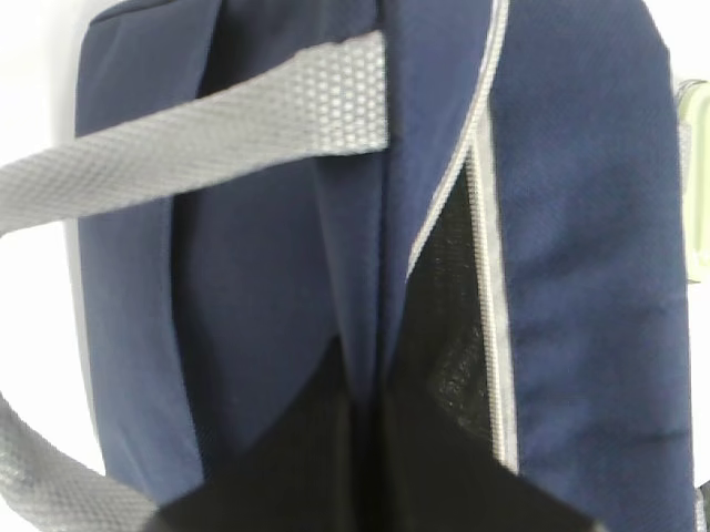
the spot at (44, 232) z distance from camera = 0.266 meters
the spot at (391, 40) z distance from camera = 0.080 meters
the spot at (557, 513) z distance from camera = 0.059 meters
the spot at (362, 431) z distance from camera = 0.095 meters
